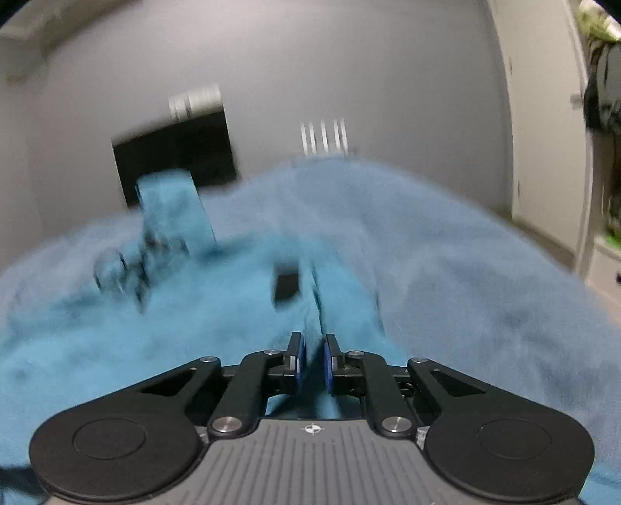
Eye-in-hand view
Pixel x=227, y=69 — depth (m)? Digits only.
1.628

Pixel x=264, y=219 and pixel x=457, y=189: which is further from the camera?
pixel x=457, y=189

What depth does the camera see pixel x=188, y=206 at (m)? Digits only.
0.486

